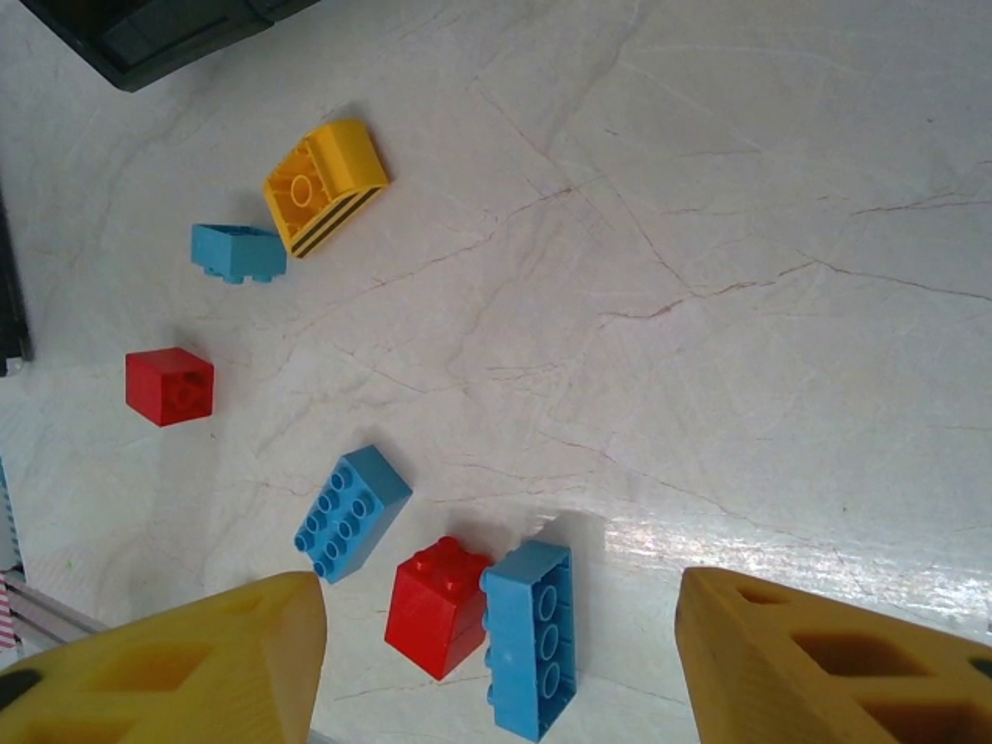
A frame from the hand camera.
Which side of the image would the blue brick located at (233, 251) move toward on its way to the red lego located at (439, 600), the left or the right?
Right.

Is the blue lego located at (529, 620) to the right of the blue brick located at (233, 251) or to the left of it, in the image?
Right.

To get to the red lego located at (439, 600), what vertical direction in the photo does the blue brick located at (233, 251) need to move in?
Down.

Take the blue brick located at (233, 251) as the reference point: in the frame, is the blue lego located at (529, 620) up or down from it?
Down.

